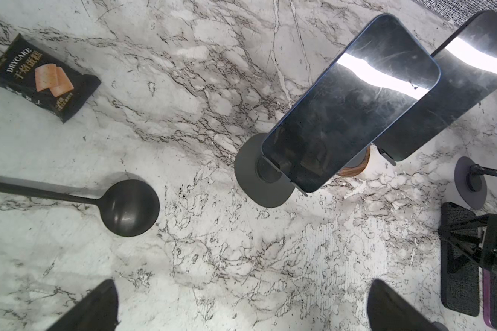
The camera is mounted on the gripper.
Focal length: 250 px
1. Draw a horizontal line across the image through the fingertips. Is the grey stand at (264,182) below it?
No.
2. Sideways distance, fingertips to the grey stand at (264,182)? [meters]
0.031 m to the right.
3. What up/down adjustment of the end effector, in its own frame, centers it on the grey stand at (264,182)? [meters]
0.079 m down.
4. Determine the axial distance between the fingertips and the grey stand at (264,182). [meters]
0.185 m.
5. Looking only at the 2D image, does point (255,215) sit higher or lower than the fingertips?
Higher.
